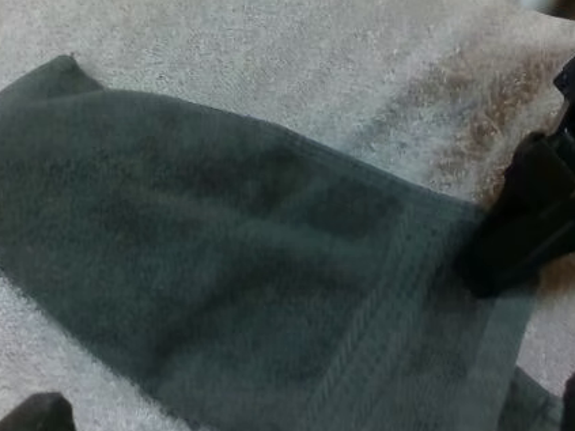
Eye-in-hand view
Q: Let me know the depth of the spot at <435, 31>. (in centimeters) Reply in plain English.
A: From the viewpoint of this photo, the spot at <435, 31> is 46.4 centimetres away.
Q: I need to know: is the spot at <299, 72> nearer the camera than the towel @ <238, 264> is? Write 1 for yes and 0 for no.
A: 0
Q: What's the distance from my viewpoint to the spot at <437, 263> (centimeters)? Reply in plain English.
A: The depth of the spot at <437, 263> is 38.8 centimetres.
Q: Find the distance between the towel @ <238, 264> and the spot at <121, 136>. (in centimeters) Reply in plain English.
A: The towel @ <238, 264> and the spot at <121, 136> sit about 8.6 centimetres from each other.
Q: I'm trying to tell which is farther from the camera, the spot at <30, 392> or the spot at <146, 19>. Reply in plain English.
A: In terms of distance to the camera, between the spot at <30, 392> and the spot at <146, 19> the larger belongs to the spot at <146, 19>.
